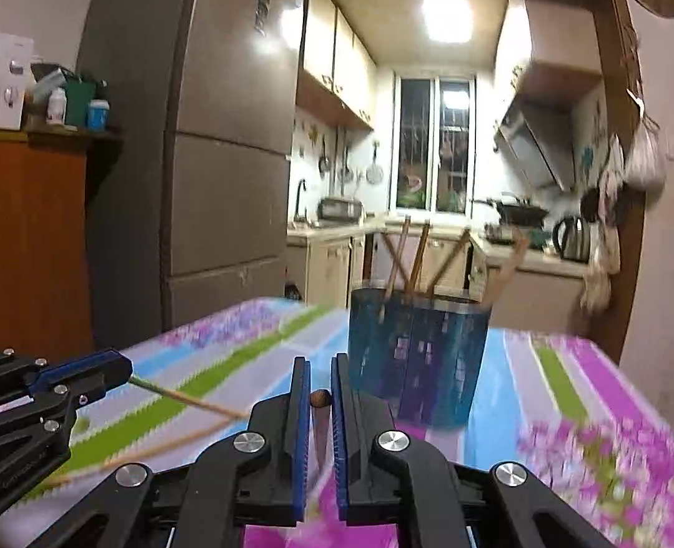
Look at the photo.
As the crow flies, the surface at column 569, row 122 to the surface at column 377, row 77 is 2.0 m.
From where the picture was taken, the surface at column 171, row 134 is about 0.8 m away.
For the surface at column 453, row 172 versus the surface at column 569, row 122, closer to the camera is the surface at column 569, row 122.
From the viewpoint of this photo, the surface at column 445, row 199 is 3.5 m away.
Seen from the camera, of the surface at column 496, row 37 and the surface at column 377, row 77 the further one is the surface at column 377, row 77.
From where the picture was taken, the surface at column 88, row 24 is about 0.9 m away.
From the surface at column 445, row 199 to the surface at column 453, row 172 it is 0.3 m.
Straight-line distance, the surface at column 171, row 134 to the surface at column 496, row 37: 2.6 m.
